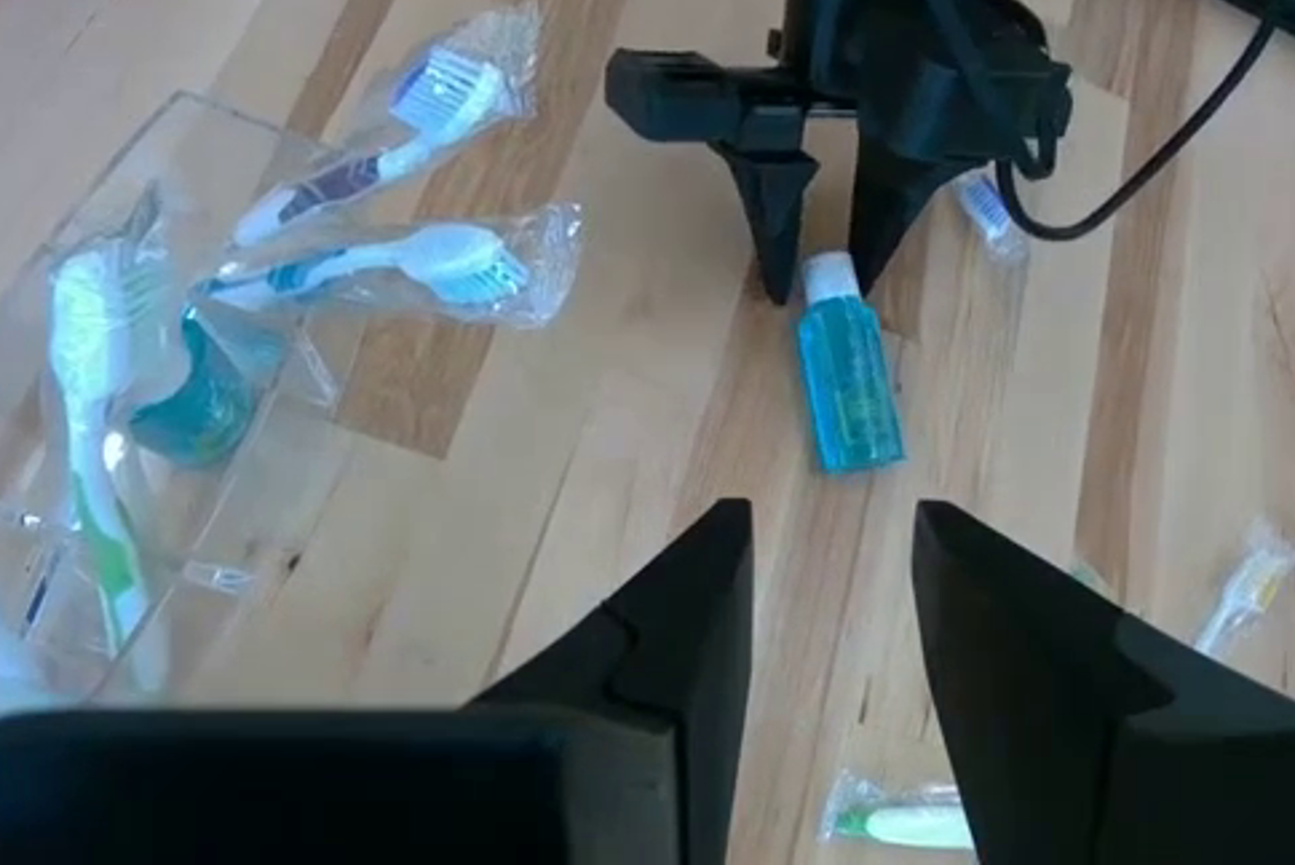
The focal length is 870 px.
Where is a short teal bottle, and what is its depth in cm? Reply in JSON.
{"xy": [854, 421], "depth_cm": 34.5}
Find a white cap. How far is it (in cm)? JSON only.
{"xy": [833, 279], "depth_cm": 35.9}
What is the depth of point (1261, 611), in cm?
40.2
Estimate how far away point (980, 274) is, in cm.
41.0
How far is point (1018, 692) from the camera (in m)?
0.074
